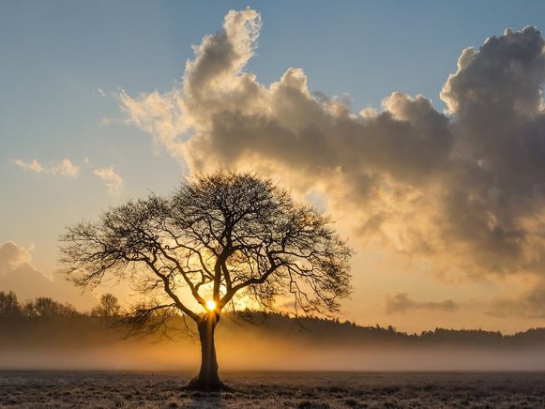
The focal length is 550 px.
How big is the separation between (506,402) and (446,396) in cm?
530

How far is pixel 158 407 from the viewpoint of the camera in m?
24.2

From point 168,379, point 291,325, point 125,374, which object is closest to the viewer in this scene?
point 291,325

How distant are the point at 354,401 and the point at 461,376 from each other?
1481 inches

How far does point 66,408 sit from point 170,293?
1501cm

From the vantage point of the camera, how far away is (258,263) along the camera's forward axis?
38.6m

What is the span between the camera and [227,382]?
143ft

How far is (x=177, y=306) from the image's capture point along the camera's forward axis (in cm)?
3900

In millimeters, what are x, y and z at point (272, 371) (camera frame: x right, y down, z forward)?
(2, 23140, 75491)

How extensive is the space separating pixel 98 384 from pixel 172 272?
9.52 m

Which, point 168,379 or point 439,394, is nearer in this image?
point 439,394

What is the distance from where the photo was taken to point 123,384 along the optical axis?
39.4 meters

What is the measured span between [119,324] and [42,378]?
496 inches

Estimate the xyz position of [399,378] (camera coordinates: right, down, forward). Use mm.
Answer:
(12474, 17178, 53749)

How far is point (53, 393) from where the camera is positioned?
3195cm

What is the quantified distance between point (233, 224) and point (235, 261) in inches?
147

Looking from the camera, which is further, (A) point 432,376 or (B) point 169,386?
(A) point 432,376

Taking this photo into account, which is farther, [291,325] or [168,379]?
[168,379]

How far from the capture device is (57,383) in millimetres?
39470

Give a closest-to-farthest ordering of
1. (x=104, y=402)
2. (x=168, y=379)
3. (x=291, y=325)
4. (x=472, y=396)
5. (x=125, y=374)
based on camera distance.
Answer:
(x=104, y=402)
(x=472, y=396)
(x=291, y=325)
(x=168, y=379)
(x=125, y=374)

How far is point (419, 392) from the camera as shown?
3545 centimetres

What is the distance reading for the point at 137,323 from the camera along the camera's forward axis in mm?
39201

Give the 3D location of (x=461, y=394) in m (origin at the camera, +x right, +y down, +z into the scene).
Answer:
(11.86, 11.97, 34.26)
